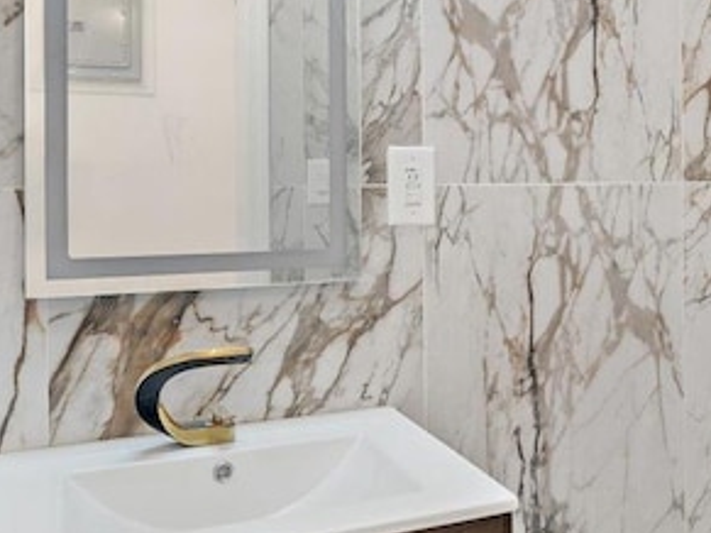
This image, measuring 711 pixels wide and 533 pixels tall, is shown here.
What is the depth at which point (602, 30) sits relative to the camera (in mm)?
1726

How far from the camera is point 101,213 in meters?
1.42

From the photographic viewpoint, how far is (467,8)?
5.37ft

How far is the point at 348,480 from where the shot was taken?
142 centimetres

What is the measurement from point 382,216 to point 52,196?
53 cm

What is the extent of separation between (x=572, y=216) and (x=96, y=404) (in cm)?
92

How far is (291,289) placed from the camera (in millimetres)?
1559

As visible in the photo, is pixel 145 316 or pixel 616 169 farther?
pixel 616 169

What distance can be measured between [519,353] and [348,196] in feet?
1.52

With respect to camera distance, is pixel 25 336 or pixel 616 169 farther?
pixel 616 169

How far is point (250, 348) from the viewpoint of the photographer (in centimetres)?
153

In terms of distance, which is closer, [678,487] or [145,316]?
[145,316]

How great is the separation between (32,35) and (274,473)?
0.75 metres

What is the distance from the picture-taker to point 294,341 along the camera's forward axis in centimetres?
156

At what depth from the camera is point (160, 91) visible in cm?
145

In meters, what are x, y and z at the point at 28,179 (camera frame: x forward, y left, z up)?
(1.39, 0.47, 0.13)

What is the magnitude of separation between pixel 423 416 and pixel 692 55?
0.94 meters

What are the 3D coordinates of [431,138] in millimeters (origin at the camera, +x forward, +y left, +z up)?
(1623, -141, 236)

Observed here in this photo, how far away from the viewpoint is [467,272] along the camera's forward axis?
65.5 inches

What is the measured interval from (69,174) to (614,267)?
102 centimetres

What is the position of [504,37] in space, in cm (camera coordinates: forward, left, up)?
(166, -28, 44)
